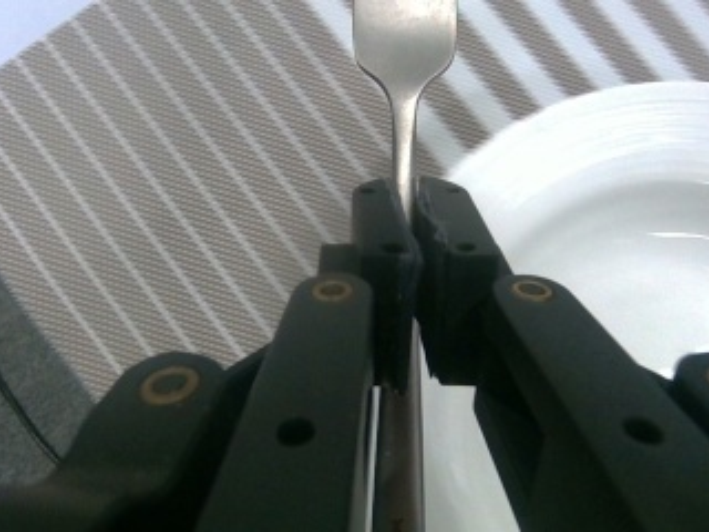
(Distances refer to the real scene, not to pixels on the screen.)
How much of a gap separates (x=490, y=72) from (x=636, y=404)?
0.161 m

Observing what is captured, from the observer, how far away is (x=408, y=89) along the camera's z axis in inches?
4.27

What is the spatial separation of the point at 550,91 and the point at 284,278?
126 millimetres

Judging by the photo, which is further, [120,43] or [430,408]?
[120,43]

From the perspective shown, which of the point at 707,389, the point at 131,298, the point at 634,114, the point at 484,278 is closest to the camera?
the point at 707,389

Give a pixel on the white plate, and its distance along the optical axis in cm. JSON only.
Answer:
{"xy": [668, 242], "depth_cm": 16.3}

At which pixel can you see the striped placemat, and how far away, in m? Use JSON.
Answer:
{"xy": [156, 189], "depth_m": 0.182}

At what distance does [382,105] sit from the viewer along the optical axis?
0.609ft

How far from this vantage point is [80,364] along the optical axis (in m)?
0.175

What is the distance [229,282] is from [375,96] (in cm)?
9.0

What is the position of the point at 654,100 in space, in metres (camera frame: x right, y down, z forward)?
(0.092, -0.051, 0.144)

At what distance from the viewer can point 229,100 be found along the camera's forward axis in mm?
186

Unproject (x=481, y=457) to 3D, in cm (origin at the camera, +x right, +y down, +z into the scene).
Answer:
(4.1, 6.2, 15.4)

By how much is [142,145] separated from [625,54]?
0.192 m

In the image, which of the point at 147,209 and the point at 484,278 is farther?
the point at 147,209

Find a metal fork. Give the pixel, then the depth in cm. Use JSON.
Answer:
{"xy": [404, 67], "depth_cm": 10.8}

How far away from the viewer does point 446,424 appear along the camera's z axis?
0.482 feet

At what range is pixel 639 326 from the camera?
0.541 feet

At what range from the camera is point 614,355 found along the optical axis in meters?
0.063

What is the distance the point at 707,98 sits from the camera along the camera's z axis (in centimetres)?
14.4
